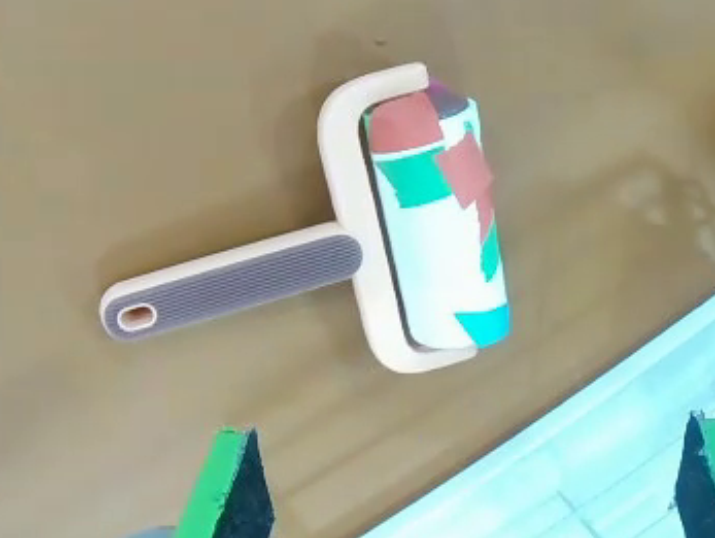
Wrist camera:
Which is closer to the camera if you compare the lint roller at column 390, row 233 and point column 709, row 314?
The lint roller at column 390, row 233
Which is closer to the camera if you compare point column 703, row 370 and point column 355, row 46?
Point column 355, row 46
Which is closer to the camera if you compare point column 662, row 477 and point column 167, row 19?
Point column 167, row 19
